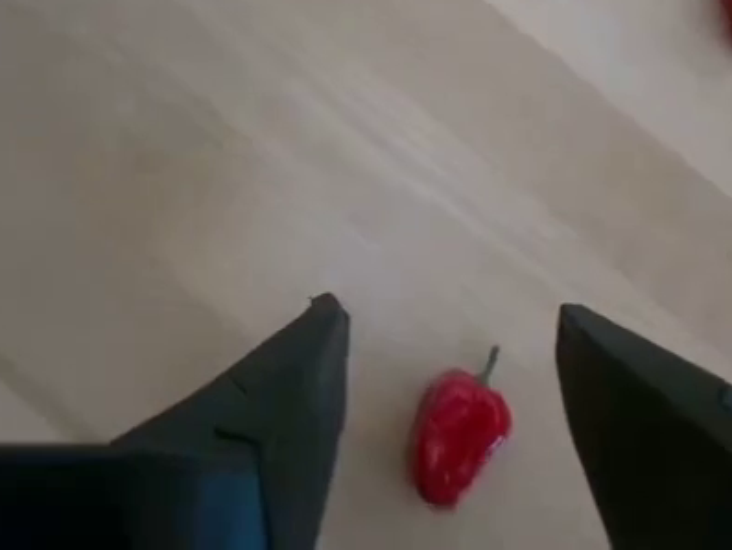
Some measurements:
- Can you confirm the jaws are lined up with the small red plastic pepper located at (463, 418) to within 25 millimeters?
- No.
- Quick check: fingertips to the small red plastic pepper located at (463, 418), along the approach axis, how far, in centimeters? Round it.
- 4 centimeters.
